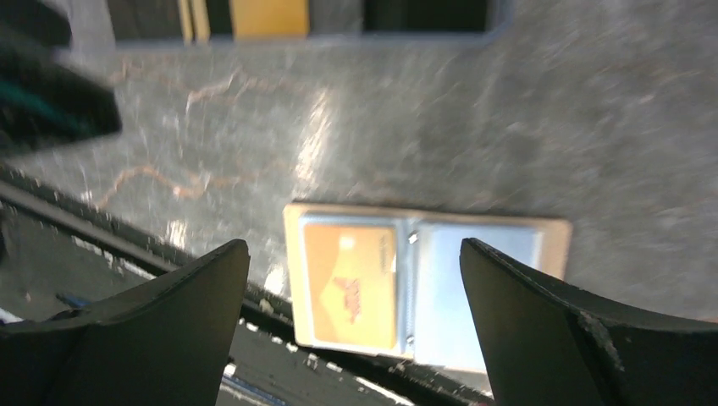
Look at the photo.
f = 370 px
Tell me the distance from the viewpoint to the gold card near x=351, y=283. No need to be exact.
That's 0.23 m.
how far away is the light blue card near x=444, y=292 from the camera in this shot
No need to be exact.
It's 0.21 m away.
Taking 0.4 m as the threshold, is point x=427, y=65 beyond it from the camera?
no
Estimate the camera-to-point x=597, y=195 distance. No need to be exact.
0.18 m, roughly.
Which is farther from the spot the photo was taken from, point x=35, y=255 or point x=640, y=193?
Point x=35, y=255 is deeper.
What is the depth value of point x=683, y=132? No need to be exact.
The depth is 0.16 m.
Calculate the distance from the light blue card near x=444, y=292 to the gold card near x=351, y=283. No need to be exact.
I'd say 0.06 m.
